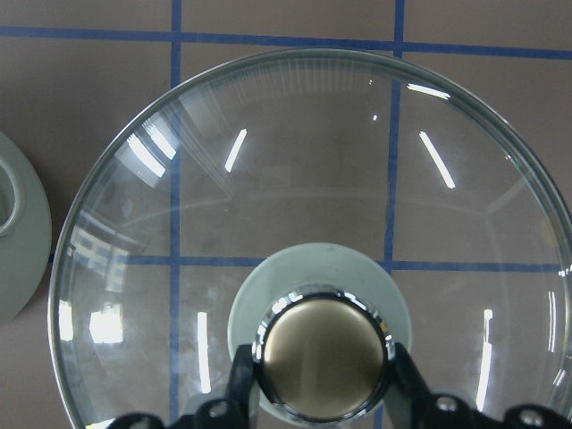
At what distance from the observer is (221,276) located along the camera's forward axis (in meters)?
0.418

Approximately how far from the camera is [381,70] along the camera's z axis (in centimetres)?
19.7

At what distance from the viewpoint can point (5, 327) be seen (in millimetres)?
453

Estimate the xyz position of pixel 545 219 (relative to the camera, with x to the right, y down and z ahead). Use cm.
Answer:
(12.6, 0.4, 20.4)

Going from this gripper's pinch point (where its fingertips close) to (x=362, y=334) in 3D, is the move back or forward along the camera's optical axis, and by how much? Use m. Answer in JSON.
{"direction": "back", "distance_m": 0.020}

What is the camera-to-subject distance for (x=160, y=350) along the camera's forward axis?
395 mm

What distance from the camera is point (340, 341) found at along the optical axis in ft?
0.459

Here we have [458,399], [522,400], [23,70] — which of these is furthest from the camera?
[23,70]

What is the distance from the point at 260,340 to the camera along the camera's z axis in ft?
0.468

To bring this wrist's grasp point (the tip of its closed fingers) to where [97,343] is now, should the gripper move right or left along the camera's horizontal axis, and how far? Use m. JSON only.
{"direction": "left", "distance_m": 0.111}

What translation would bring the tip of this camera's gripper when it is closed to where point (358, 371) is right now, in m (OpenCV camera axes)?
(0.012, -0.006, -0.021)

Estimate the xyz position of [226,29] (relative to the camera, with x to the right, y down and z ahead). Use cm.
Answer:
(-6.8, -19.0, 43.2)

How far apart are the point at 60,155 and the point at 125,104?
88mm

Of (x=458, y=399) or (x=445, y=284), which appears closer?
(x=458, y=399)

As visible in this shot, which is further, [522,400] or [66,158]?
[66,158]

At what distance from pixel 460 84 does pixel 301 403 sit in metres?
0.411

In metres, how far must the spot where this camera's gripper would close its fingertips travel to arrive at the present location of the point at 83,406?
0.122

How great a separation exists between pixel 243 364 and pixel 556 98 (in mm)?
473

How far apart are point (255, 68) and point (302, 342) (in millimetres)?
129

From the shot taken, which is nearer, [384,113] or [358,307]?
[358,307]

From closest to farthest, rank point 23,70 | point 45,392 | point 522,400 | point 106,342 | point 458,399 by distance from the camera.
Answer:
1. point 458,399
2. point 106,342
3. point 522,400
4. point 23,70
5. point 45,392

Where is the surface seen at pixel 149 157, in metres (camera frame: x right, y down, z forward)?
(-0.072, -0.027, 0.210)

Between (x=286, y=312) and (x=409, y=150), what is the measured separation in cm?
33.3

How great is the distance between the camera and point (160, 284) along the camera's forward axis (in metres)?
0.415

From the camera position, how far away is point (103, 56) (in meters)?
0.429

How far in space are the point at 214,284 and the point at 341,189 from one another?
0.159 m

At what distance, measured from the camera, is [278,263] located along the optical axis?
0.166 metres
